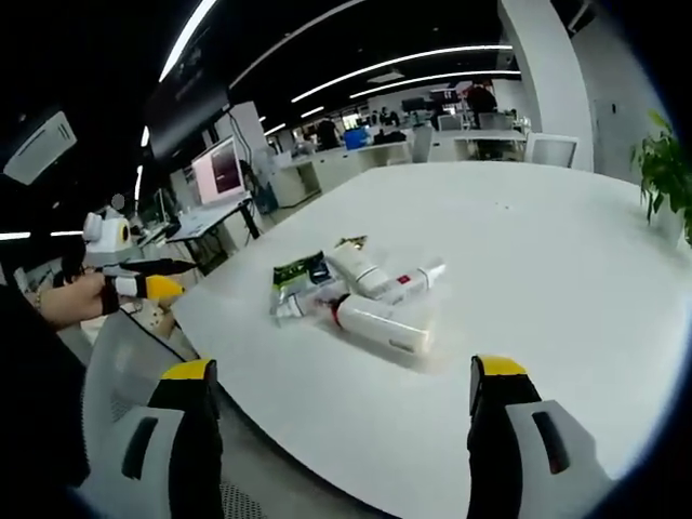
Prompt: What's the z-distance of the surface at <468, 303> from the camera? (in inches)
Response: 10.6

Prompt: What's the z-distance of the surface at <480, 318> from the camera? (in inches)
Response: 9.5

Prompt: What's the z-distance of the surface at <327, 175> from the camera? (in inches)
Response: 118.7

